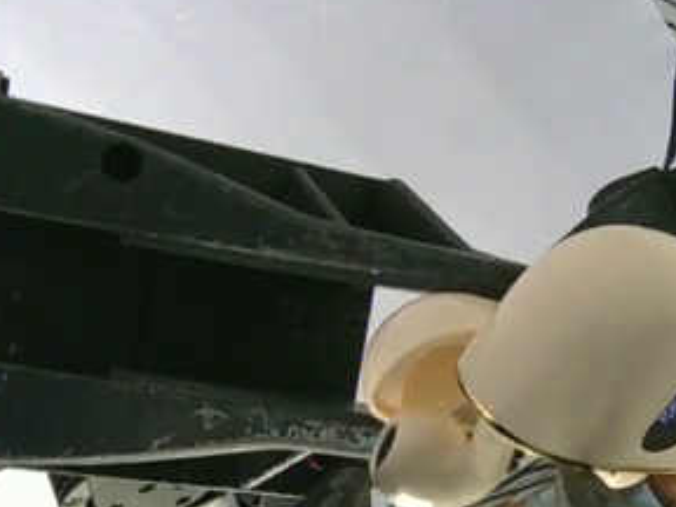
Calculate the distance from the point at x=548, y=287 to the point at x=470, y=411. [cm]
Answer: 2.4 centimeters
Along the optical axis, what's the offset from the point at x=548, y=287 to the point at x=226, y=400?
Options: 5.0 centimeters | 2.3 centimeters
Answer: 5.0 centimeters
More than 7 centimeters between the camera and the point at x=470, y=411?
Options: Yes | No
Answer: Yes
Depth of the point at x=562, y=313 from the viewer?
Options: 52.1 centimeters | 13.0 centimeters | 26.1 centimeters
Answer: 13.0 centimeters
